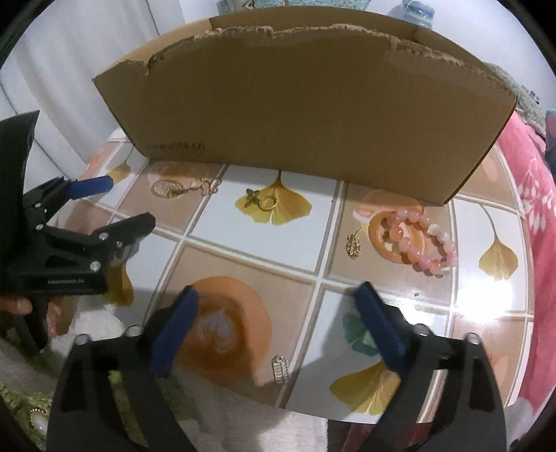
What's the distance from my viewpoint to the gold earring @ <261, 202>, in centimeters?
15.1 centimeters
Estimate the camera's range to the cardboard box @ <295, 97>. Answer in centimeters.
9.9 centimeters
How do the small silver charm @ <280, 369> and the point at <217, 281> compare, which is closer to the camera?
The small silver charm @ <280, 369>
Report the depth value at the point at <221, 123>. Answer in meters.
0.129 meters
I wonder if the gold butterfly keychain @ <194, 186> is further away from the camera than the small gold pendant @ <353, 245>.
Yes
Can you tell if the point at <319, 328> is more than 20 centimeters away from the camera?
No
